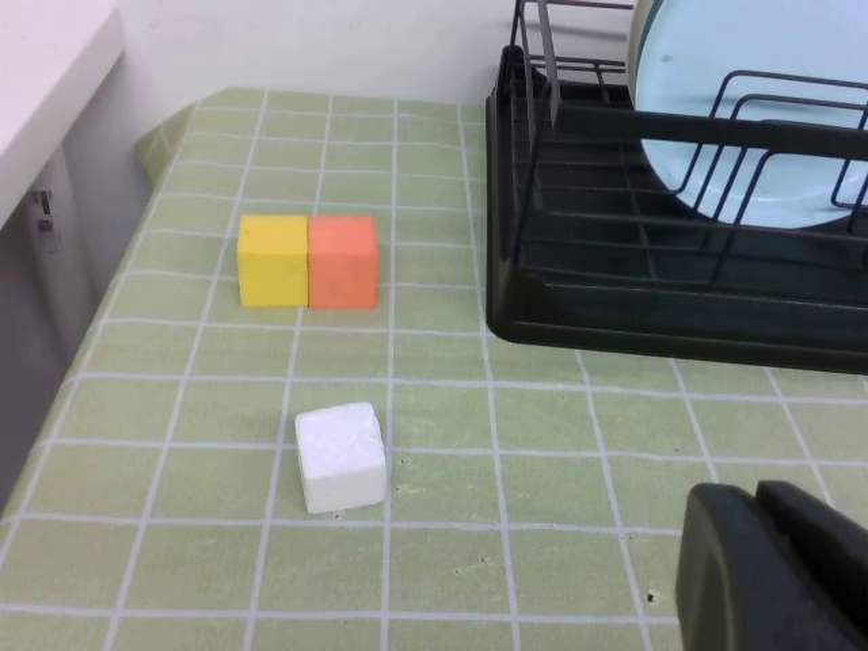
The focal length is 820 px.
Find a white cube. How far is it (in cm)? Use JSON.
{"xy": [342, 457], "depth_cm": 34.6}
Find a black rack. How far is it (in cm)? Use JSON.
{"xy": [604, 263], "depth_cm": 48.0}
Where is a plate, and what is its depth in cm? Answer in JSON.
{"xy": [688, 41], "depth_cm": 46.3}
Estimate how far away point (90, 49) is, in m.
0.629
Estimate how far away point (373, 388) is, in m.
0.420
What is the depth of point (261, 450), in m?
0.384
